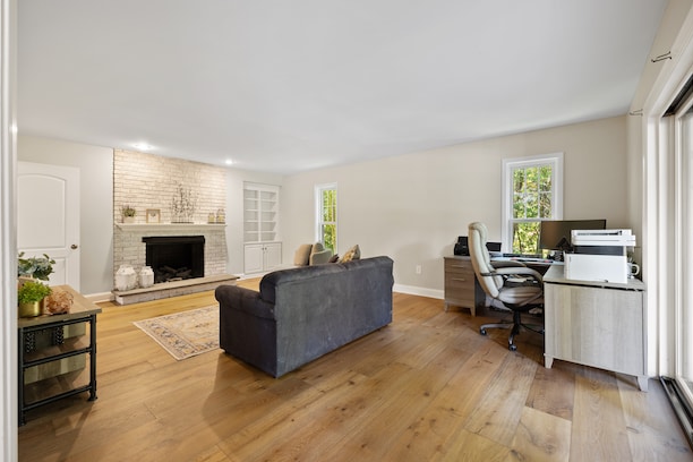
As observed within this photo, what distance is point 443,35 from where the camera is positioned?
1989mm

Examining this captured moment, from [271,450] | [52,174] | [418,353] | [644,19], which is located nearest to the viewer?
[271,450]

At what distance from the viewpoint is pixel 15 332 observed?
679mm

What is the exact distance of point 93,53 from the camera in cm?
219

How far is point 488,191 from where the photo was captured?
4.27 metres

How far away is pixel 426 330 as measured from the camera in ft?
11.1

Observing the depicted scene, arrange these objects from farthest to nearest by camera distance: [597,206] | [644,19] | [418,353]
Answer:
[597,206]
[418,353]
[644,19]

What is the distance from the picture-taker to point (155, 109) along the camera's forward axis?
3.18 metres

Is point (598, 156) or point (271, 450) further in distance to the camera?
point (598, 156)

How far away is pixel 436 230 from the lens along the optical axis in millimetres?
4795

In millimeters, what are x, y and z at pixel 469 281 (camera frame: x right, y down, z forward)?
(1590, 652, 3938)

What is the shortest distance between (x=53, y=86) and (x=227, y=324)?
260 centimetres

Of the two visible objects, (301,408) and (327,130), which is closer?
(301,408)

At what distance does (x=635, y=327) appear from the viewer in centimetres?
213

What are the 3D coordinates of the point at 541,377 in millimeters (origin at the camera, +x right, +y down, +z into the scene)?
(1490, 1119, 2320)

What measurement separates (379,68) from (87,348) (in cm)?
288

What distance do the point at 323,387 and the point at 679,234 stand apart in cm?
271

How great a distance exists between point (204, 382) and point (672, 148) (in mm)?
3787

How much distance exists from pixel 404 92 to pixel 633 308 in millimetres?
2441

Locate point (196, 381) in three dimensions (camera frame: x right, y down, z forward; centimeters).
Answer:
(-113, 113, 228)

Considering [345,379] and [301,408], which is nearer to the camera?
[301,408]

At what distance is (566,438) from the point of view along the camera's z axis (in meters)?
1.66

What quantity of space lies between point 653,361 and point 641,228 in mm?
1021
